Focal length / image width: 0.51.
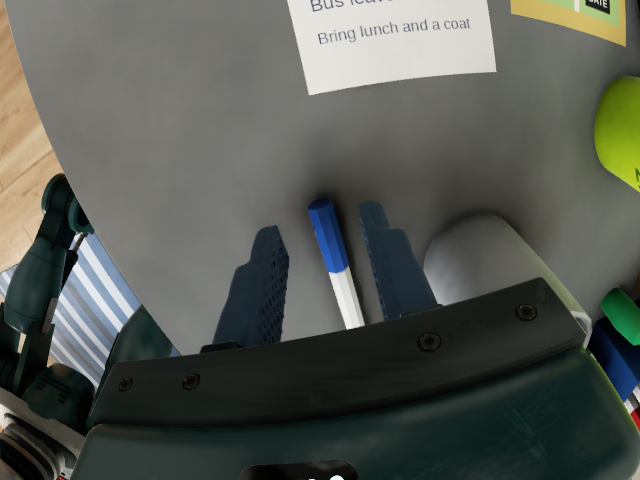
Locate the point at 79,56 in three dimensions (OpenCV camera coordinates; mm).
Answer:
(-135, -103, 128)

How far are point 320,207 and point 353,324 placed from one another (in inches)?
3.35

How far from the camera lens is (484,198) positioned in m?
0.177

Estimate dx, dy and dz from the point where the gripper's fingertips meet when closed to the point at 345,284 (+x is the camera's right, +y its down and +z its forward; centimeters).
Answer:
(1.4, 3.0, 3.8)

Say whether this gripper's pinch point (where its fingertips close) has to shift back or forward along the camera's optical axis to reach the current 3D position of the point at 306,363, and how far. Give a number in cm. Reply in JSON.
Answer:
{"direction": "back", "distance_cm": 9.2}

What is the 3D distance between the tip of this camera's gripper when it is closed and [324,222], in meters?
0.018

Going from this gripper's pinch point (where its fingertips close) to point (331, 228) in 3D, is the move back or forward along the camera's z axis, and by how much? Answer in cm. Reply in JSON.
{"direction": "forward", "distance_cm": 1.9}

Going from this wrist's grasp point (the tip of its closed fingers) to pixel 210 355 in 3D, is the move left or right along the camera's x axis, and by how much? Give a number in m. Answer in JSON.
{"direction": "left", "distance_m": 0.026}

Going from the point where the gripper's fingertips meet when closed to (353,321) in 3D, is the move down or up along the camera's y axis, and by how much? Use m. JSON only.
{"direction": "down", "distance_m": 0.056}

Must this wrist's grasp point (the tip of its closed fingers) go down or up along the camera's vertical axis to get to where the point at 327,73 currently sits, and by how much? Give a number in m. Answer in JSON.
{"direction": "up", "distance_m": 0.076}

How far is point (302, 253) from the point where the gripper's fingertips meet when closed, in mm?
46

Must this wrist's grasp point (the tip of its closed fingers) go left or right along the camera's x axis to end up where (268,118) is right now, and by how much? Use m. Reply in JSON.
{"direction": "left", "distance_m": 0.027}

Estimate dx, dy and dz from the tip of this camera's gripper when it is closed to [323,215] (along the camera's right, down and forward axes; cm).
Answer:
(0.1, -0.9, 1.5)

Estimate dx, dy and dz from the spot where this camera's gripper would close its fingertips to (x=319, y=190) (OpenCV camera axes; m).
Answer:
(-0.001, -0.023, 0.022)

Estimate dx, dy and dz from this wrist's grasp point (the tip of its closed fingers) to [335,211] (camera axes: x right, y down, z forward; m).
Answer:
(0.008, -0.012, 0.029)

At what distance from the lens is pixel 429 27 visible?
12.9cm

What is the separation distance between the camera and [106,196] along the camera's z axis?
173mm

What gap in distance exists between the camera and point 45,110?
0.141 m
